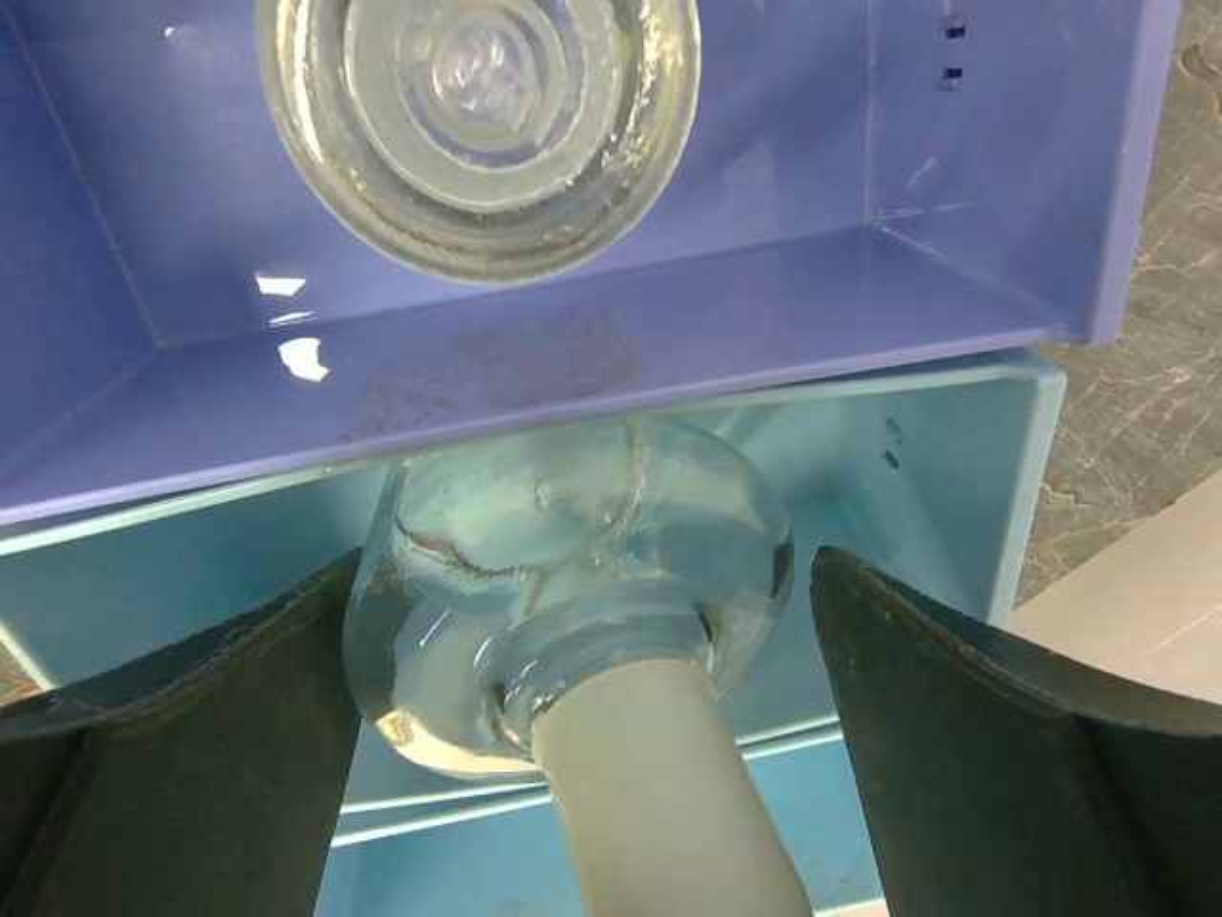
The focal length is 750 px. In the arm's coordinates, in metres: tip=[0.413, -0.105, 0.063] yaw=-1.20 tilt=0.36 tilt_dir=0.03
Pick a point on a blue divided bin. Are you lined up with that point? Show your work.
Blue divided bin: pixel (909, 182)
Spot straight below the gripper: (575, 448)
Gap right in the picture ≈ 0.064 m
Gap up in the picture ≈ 0.066 m
Picture right, in the arm's axes = (cos(yaw), sin(yaw)) = (cos(-1.20), sin(-1.20)) = (0.362, -0.932)
Picture up, in the arm's axes = (-sin(yaw), cos(yaw)) = (0.932, 0.362)
Move = gap right × picture right + gap up × picture up = 0.064 × (0.362, -0.932) + 0.066 × (0.932, 0.362) = (0.085, -0.036) m
Target = tip + move = (0.413, -0.105) + (0.085, -0.036) = (0.498, -0.141) m
Length of the move = √(0.085² + (-0.036)²) = 0.092 m
Lined up (within 0.02 m)? 0.092 ≥ 0.02, so no
